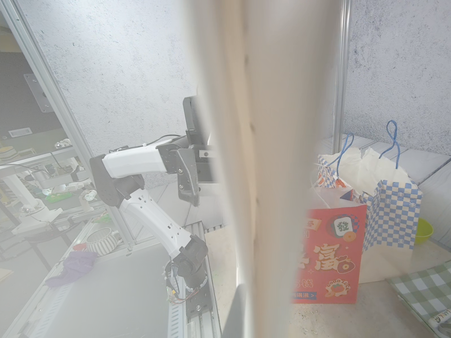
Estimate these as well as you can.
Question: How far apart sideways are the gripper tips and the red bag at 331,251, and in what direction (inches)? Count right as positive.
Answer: 7.1

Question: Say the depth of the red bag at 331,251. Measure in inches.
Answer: 16.7

